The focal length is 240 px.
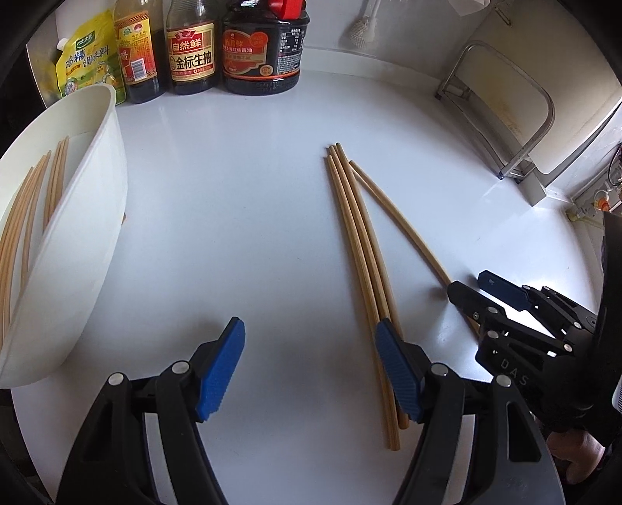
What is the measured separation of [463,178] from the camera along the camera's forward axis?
0.767ft

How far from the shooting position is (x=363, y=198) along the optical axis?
187 millimetres

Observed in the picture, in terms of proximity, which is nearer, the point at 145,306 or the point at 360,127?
the point at 145,306

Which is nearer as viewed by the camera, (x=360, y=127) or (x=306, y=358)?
(x=306, y=358)

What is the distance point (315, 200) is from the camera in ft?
0.583

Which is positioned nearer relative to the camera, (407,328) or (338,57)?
(407,328)

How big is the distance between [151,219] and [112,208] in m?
0.039

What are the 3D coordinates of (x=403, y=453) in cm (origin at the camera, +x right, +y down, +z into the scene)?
(6.4, 13.3, 11.3)

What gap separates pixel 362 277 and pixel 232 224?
96 mm

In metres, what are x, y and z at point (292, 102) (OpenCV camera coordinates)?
(-0.021, -0.182, 0.231)

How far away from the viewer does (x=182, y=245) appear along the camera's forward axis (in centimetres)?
14.6

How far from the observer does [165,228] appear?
0.148 meters

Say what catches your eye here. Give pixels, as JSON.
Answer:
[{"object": "white bowl-like bin", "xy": [89, 232]}, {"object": "yellow seasoning pouch", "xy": [83, 58]}]

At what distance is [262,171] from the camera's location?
7.13 inches

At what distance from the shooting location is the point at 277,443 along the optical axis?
10.9 cm

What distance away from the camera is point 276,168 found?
0.606ft

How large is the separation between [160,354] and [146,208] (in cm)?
11.1

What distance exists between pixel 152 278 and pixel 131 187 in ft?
0.308
